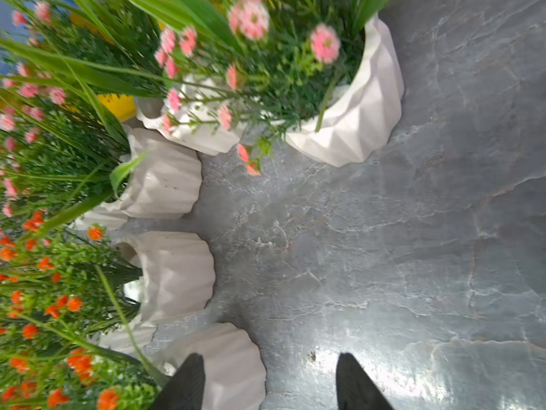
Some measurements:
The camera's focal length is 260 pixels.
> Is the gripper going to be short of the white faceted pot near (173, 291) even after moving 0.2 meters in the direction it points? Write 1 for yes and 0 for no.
0
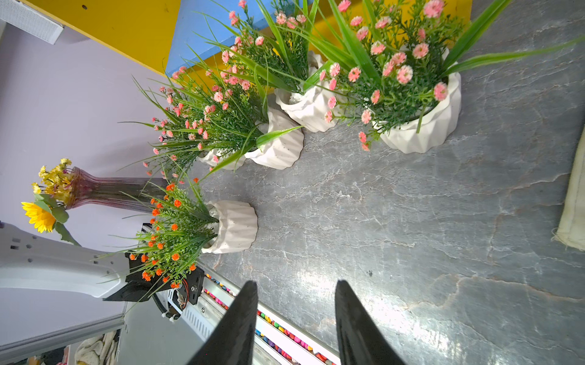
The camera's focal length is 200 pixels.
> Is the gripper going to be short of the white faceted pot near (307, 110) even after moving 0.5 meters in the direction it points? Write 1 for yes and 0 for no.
0
